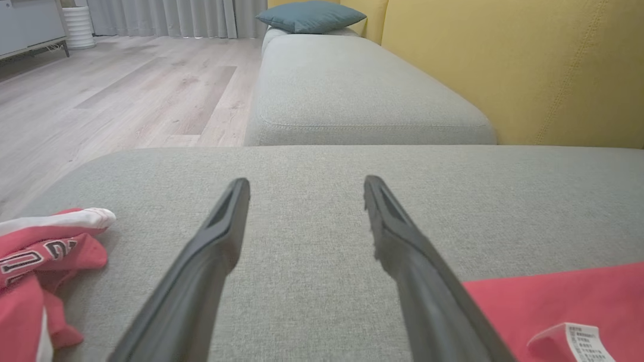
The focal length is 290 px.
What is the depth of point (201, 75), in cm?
205.4
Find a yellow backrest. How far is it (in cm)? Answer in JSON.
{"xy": [546, 34], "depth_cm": 56.2}
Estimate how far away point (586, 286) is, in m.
0.210
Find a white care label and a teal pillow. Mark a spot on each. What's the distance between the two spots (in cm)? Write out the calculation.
White care label: at (583, 340), depth ≈ 15.8 cm
Teal pillow: at (311, 16), depth ≈ 156.0 cm
Difference across the image ≈ 89.5 cm
Depth difference = 156.0 − 15.8 = 140.2 cm
Straight-line distance = √(difference across the image² + depth difference²) = √(89.5² + 140.2²) = 166.3 cm
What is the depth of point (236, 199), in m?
0.092
